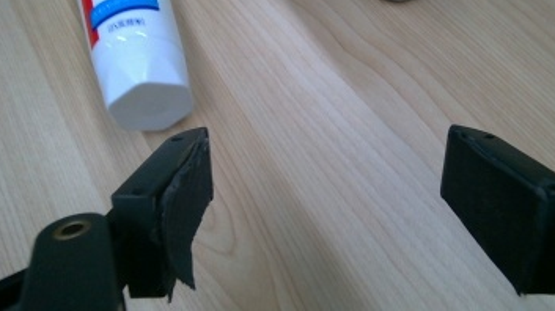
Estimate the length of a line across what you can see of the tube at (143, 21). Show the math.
Real size ≈ 4.0 cm
Edges: (88, 38), (174, 12)
Size in the image = sqrt((174 - 88)^2 + (38 - 12)^2) = 90 px
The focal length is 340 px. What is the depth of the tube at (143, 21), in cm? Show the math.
Depth = focal length * real size / size in the image = 340 * 4.0 / 90 = 15.1 cm
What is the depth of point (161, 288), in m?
0.067
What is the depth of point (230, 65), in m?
0.189
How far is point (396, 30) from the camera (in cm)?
20.8
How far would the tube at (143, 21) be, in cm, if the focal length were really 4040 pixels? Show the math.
Depth = focal length * real size / size in the image = 4040 * 4.0 / 90 = 179.6 cm
